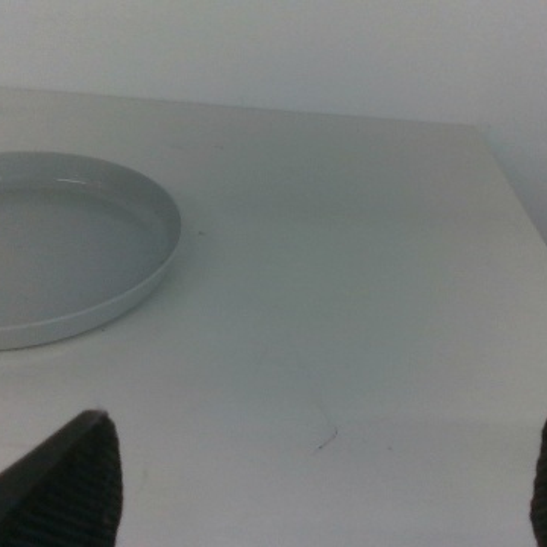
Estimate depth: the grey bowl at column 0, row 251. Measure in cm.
39.7 cm
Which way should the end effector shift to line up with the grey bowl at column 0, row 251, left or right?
Left
